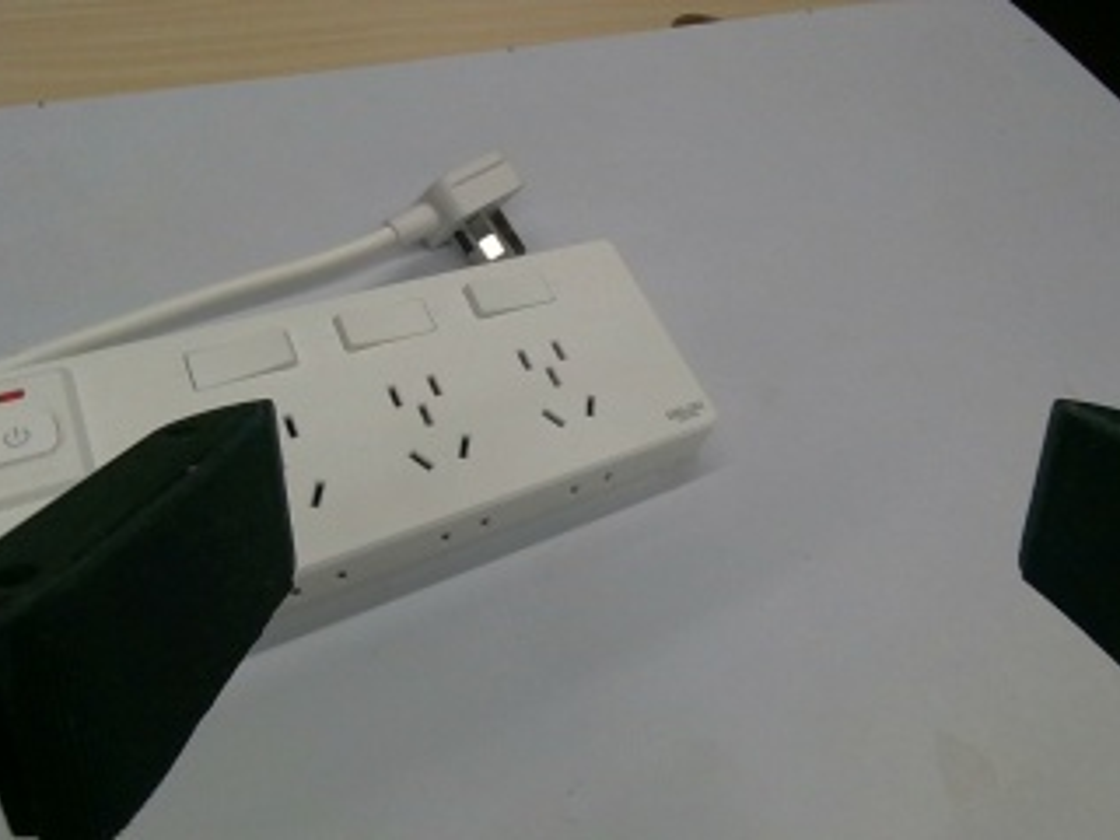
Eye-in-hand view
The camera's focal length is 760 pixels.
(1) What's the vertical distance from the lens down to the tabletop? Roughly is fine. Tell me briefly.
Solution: It's 23 cm up.
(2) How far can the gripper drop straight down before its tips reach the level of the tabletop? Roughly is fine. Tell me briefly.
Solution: The drop is 14 cm.
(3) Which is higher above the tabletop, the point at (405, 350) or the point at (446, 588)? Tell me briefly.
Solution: It's the point at (405, 350).
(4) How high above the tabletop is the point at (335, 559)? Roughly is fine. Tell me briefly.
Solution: Its height is 2 cm.
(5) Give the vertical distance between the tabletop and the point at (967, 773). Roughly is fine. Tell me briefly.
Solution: Its height is 0 cm.
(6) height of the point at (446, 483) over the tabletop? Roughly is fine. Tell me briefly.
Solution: It's 2 cm up.
